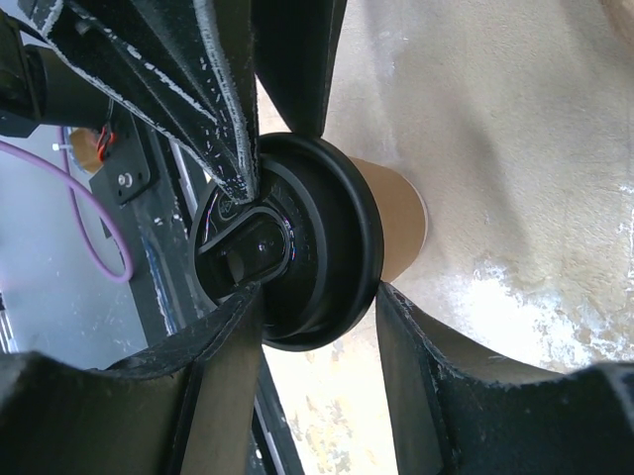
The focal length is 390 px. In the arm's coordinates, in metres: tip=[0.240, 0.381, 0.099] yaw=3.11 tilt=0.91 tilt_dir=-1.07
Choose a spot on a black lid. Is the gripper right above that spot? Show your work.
Black lid: at (307, 239)
Spot straight below the gripper: (321, 290)
Offset right in the image ≈ 0.002 m
Offset up in the image ≈ 0.021 m
Image right, in the arm's axes = (cos(yaw), sin(yaw)) = (cos(3.11), sin(3.11)) = (-1.000, 0.032)
Image up, in the arm's axes = (-sin(yaw), cos(yaw)) = (-0.032, -1.000)
Move = offset right · image right + offset up · image up = 0.002 · (-1.000, 0.032) + 0.021 · (-0.032, -1.000) = (-0.003, -0.021) m
New position = tip + move = (0.240, 0.381) + (-0.003, -0.021) = (0.237, 0.360) m
Distance to move = √((-0.003)² + (-0.021)²) = 0.021 m
Lined up (within 0.02 m)? 0.021 ≥ 0.02, so no
